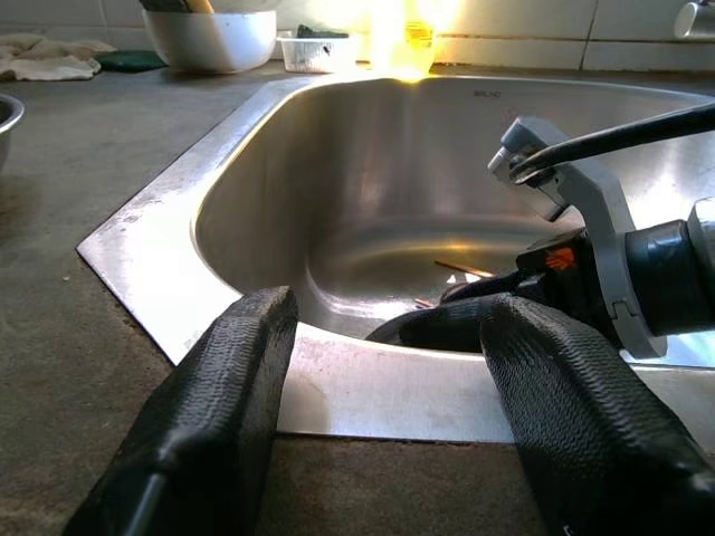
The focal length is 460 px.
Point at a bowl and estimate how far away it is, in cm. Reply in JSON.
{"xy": [217, 44], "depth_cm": 42.7}
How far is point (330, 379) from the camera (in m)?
0.101
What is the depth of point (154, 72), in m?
0.467
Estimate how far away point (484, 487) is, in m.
0.079
